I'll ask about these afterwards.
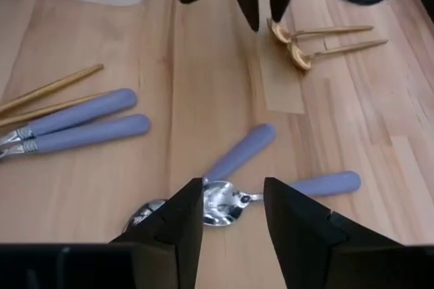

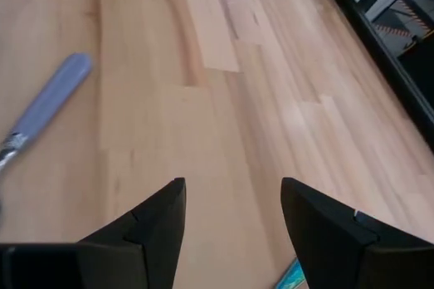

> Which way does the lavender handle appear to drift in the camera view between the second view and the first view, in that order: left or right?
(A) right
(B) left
A
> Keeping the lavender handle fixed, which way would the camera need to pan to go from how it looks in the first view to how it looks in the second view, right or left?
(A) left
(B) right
B
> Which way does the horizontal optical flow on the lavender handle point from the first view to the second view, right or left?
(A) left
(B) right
A
